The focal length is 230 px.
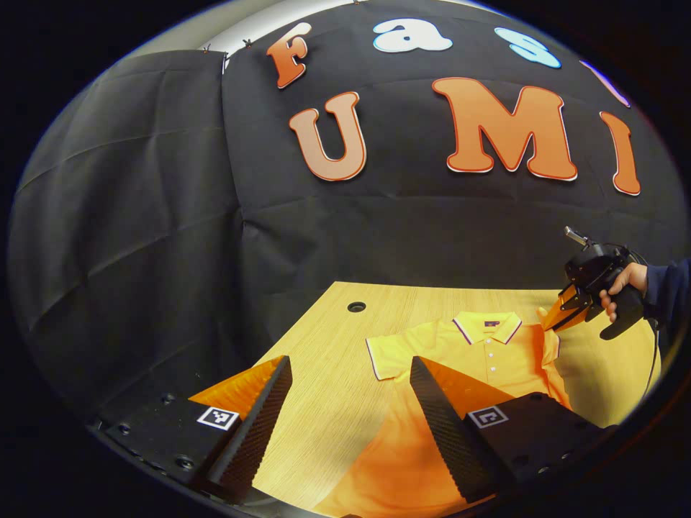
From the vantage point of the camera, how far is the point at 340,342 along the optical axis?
0.517 meters

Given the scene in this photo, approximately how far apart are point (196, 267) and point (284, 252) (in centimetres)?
33.6

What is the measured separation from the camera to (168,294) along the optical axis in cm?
53.3

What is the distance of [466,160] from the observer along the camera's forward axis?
0.483 m

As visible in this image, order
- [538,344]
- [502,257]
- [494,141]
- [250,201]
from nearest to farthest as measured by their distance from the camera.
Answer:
[538,344] < [494,141] < [502,257] < [250,201]

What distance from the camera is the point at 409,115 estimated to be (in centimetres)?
47.8

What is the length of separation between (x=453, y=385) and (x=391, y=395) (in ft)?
1.047

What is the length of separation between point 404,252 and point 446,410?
0.647m

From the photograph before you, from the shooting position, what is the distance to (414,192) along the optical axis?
0.592 meters

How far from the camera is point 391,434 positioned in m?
0.254

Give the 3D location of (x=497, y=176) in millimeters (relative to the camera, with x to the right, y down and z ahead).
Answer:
(394, -248, 472)

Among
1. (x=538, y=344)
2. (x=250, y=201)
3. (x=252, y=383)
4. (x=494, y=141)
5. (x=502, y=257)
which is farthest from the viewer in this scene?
(x=250, y=201)

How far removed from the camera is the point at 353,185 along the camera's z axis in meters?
0.649

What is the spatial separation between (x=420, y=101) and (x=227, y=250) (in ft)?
2.676

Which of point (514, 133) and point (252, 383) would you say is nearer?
point (252, 383)

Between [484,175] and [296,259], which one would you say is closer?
[484,175]

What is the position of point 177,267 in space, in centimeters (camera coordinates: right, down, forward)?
(-51.3, 2.6, 56.8)

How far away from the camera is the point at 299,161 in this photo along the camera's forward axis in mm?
670

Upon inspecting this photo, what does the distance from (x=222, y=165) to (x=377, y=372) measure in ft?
2.891

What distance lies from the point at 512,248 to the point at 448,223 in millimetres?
224

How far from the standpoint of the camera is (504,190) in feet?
1.580

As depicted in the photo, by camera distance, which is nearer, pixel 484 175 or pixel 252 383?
pixel 252 383

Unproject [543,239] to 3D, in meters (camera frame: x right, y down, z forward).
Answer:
(0.575, -0.067, 0.487)
